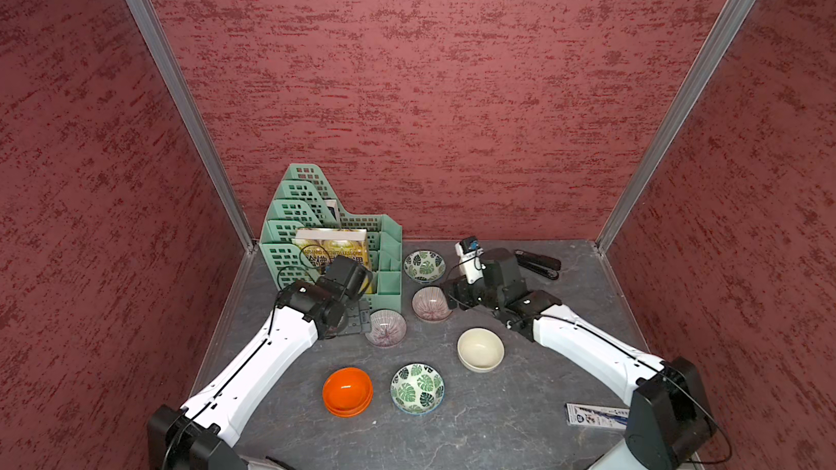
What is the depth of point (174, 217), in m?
0.883
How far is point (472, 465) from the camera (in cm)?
80.5
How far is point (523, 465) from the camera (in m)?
0.808
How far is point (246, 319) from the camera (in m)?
1.042
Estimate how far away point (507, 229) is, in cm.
123.6
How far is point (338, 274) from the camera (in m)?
0.616
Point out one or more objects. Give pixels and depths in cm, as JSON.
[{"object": "black stapler", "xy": [547, 266], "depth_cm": 112.7}]
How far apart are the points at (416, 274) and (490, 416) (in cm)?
45.9
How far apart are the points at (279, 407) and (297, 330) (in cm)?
47.7
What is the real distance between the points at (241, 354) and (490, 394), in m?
0.629
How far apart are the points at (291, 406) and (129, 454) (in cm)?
31.7
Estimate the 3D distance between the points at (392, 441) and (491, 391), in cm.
26.6
